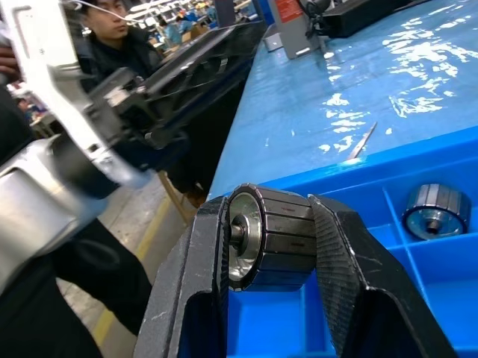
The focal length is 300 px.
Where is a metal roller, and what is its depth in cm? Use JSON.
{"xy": [272, 230], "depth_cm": 8.7}
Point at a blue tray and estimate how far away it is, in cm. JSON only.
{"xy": [387, 169], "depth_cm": 17.9}
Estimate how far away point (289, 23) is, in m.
0.586
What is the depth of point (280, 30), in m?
0.598
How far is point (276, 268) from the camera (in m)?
0.090
